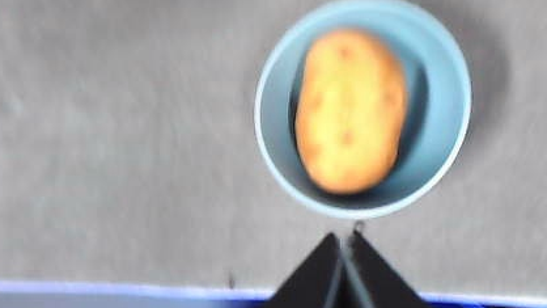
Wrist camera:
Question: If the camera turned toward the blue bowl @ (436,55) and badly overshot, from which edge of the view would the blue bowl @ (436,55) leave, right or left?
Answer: left

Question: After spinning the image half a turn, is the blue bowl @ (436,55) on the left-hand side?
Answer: yes

